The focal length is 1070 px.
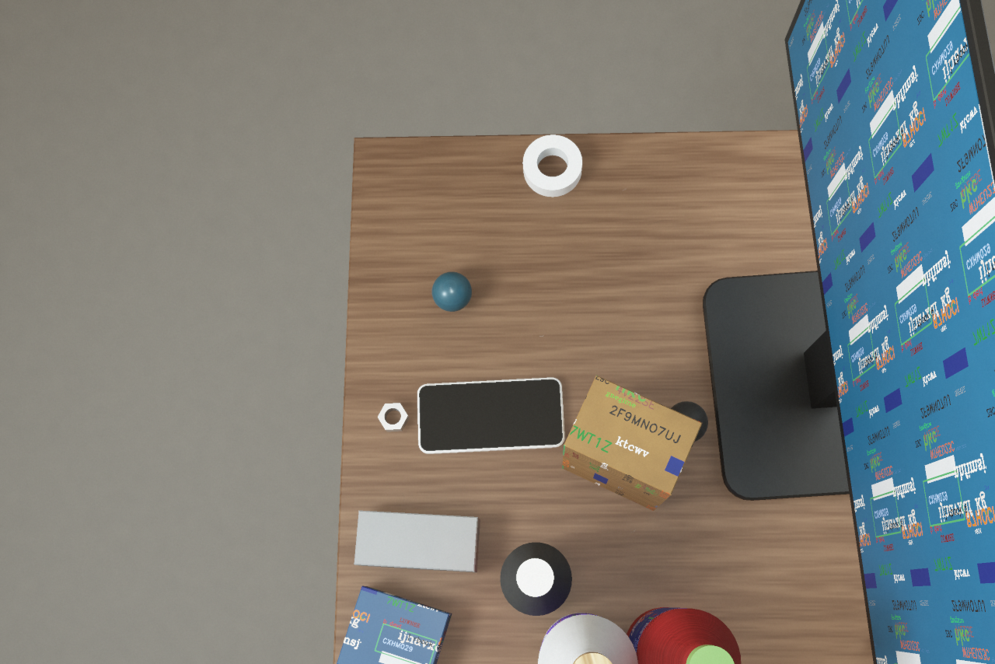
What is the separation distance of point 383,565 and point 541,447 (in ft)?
0.61

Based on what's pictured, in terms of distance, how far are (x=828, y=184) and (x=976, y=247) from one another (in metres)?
0.29

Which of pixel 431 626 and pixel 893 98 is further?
pixel 431 626

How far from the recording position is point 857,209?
2.648 feet

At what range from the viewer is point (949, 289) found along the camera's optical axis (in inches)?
25.26

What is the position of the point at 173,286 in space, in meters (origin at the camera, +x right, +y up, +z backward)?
(-0.601, 0.084, -1.992)

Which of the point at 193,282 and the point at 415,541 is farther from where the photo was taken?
the point at 193,282

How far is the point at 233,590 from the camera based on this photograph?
6.072 feet

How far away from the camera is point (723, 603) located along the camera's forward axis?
1.00m

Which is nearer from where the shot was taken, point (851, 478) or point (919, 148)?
point (919, 148)

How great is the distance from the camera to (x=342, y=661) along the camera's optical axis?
97.4 cm

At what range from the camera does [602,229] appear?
1.09 meters

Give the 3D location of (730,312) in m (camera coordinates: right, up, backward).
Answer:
(0.229, 0.019, -1.055)

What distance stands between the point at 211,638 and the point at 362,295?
3.267ft

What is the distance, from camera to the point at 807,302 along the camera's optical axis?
1.05 m

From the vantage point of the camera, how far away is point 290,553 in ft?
6.11

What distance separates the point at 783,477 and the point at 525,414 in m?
0.25
